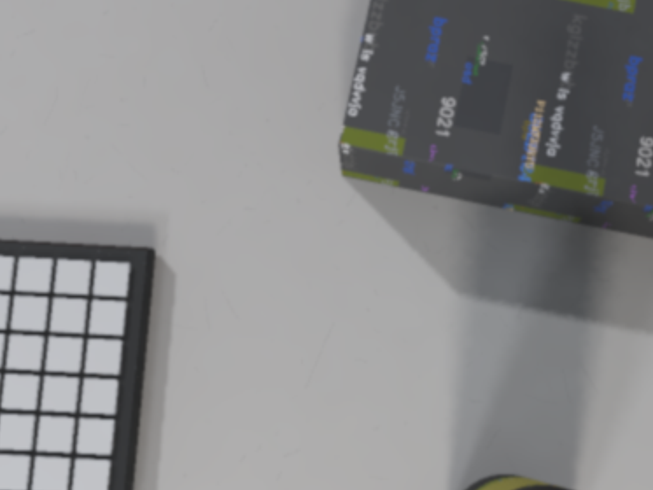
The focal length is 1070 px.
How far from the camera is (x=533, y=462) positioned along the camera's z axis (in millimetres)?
526

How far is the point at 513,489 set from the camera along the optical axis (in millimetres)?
415

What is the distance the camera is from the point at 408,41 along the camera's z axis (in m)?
0.501

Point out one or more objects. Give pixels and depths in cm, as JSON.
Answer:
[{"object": "box", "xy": [573, 13], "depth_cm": 50.1}]

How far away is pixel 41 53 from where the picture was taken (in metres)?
0.573

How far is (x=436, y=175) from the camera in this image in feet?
1.678

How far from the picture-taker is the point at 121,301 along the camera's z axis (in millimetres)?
531
